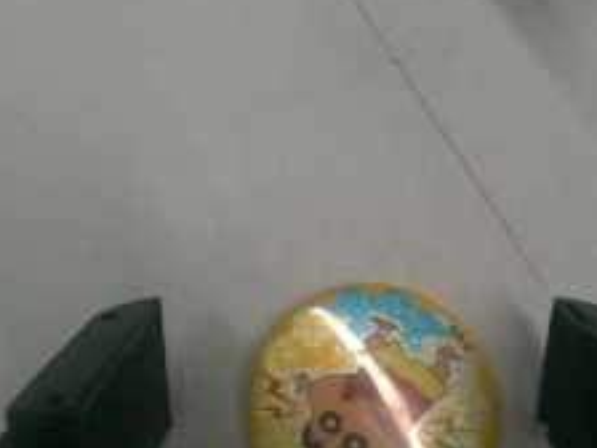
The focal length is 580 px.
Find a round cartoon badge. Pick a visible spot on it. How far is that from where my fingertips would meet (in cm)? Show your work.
Where the fingertips would meet: at (348, 337), depth ≈ 11.2 cm
Round cartoon badge: at (371, 390), depth ≈ 10.0 cm
Ahead = object depth − fingertip depth = 10.0 − 11.2 = -1.2 cm
Right of the fingertips ≈ 0.3 cm
Down from the fingertips ≈ 0.9 cm
Distance = √(ahead² + right² + down²) = √((-1.2)² + 0.3² + 0.9²) = 1.5 cm
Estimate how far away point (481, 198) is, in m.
0.114
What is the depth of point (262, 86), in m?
0.118
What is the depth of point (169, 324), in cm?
10.9
